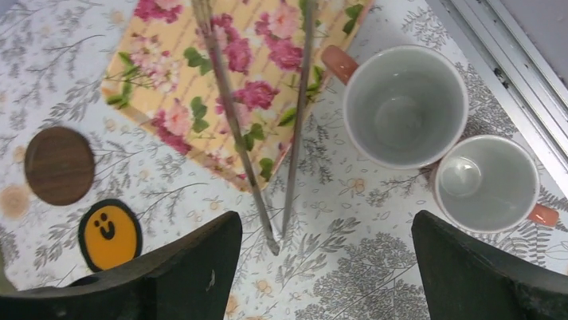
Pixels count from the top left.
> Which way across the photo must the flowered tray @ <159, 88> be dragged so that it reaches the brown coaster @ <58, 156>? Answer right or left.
Left.
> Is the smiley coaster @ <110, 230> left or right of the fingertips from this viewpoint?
Left.
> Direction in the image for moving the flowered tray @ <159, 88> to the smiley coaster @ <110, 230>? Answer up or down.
Down.
